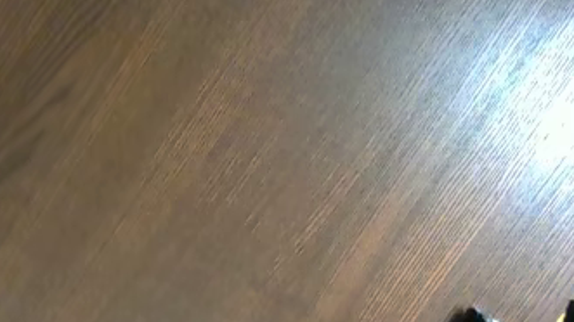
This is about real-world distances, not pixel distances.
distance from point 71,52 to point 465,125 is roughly 0.27 m
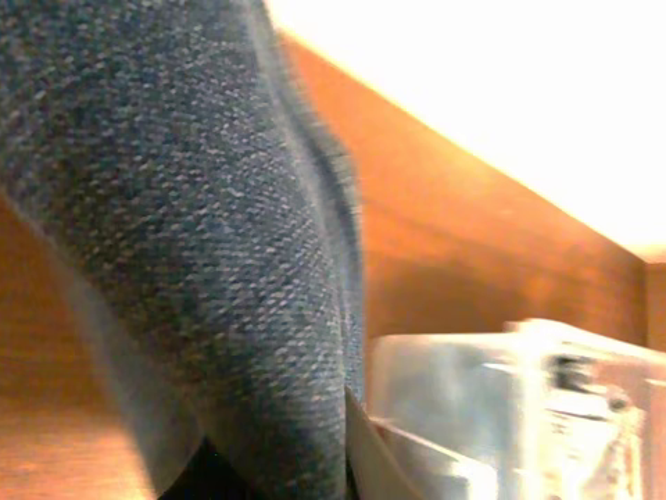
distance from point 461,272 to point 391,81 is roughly 0.20 m
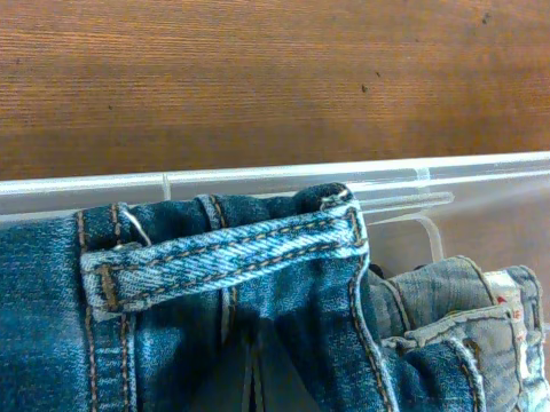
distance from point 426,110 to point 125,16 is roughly 0.24 m
